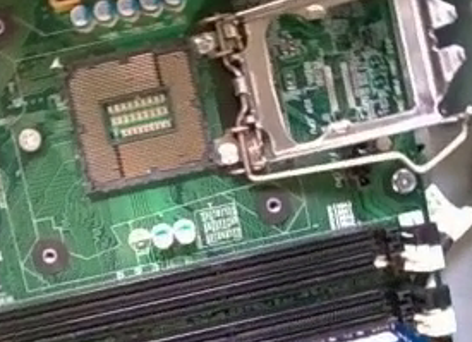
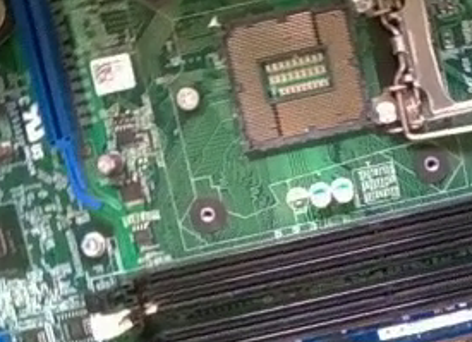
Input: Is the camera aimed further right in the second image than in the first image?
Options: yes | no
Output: no
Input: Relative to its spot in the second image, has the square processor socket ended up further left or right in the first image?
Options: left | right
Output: left
